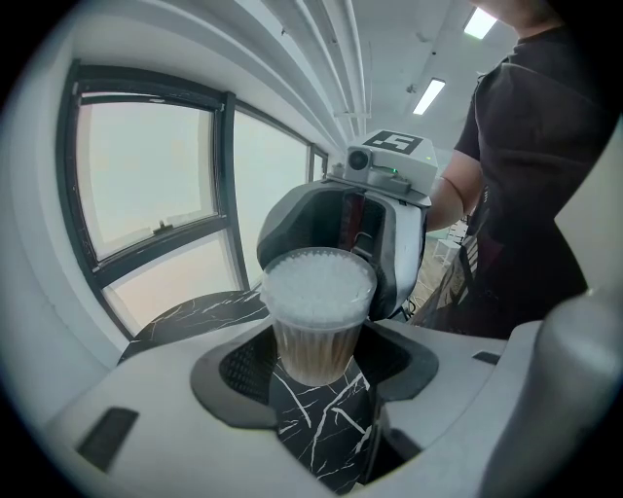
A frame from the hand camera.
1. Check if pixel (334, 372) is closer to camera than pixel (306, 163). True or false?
true
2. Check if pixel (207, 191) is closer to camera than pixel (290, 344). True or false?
false
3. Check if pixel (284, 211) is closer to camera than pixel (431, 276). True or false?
true
